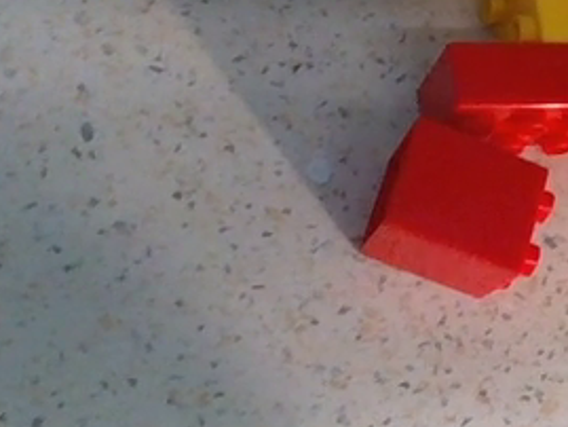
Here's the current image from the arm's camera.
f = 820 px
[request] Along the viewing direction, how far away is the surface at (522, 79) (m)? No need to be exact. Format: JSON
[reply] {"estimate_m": 0.22}
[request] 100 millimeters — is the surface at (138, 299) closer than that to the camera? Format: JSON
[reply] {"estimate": false}
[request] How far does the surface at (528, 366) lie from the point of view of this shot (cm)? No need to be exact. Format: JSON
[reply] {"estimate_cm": 23}
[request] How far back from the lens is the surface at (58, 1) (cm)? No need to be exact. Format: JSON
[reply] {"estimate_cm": 24}
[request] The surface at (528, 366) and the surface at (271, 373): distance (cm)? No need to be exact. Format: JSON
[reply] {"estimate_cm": 7}
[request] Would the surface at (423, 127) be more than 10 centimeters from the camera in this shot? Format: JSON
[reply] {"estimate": true}
